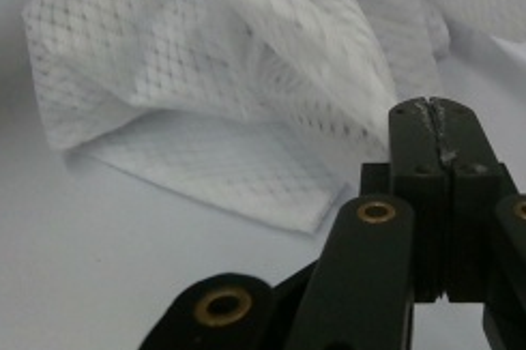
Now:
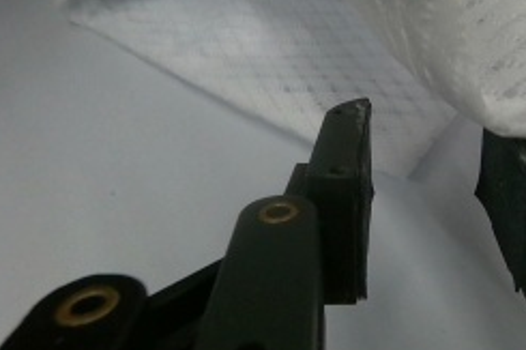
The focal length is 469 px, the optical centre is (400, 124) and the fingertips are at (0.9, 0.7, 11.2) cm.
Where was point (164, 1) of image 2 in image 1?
[140, 134]
